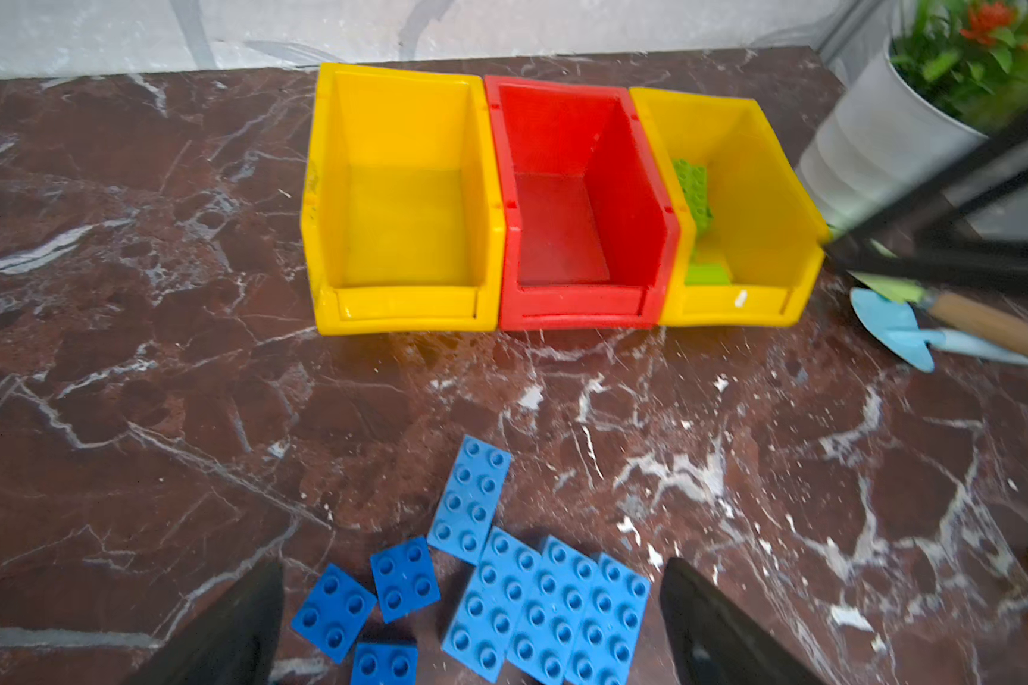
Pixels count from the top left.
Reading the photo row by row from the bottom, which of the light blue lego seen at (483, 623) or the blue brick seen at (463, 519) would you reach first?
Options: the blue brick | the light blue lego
the light blue lego
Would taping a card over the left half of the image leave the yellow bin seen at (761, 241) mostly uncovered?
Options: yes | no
yes
